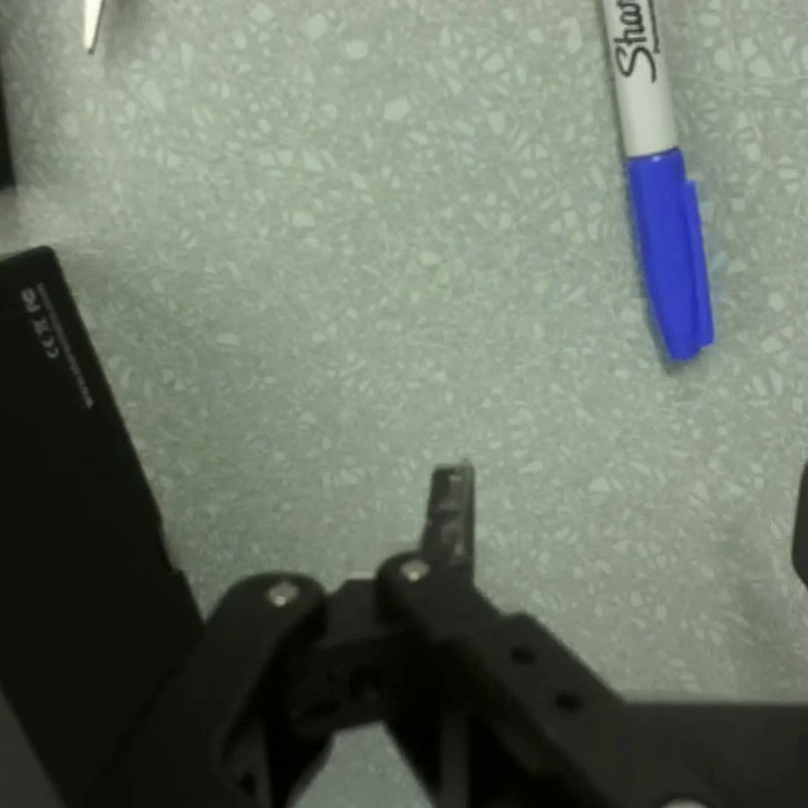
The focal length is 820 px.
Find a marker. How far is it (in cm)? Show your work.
Pixel: (661, 189)
Endpoints: (628, 182), (685, 174)
Size in the image = √((685 - 628)² + (182 - 174)²) = 58 px
True size ≈ 1.3 cm
Distance from the camera = focal length × true size / size in the image = 820 × 1.3 / 58 = 18.4 cm
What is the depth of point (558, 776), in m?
0.076
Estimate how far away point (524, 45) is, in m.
0.188
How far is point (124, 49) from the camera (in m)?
0.203
